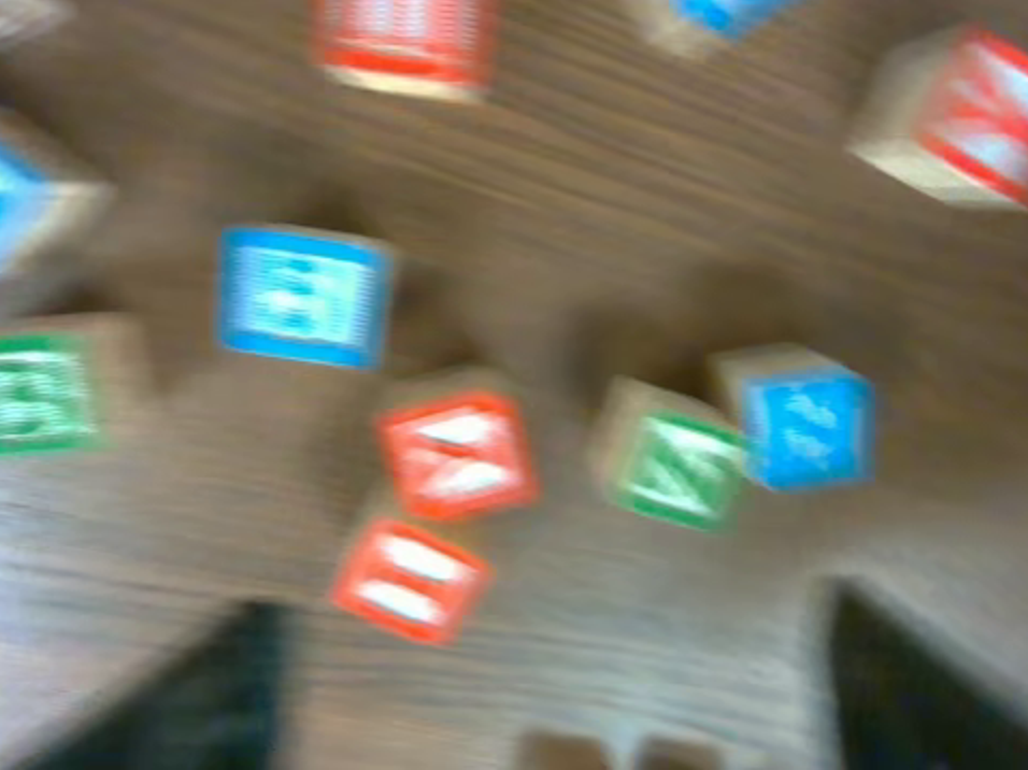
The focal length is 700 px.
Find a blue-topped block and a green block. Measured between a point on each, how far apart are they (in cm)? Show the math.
Blue-topped block: pixel (308, 276), depth ≈ 16.8 cm
Green block: pixel (18, 375), depth ≈ 16.8 cm
Gap across the image ≈ 7.5 cm
Depth gap = 16.8 - 16.8 = 0.0 cm
Total distance = √(gap across the image² + depth gap²) = √(7.5² + 0.0²) = 7.5 cm
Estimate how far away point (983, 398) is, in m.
0.228
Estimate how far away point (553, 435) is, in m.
0.217
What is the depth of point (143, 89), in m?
0.181
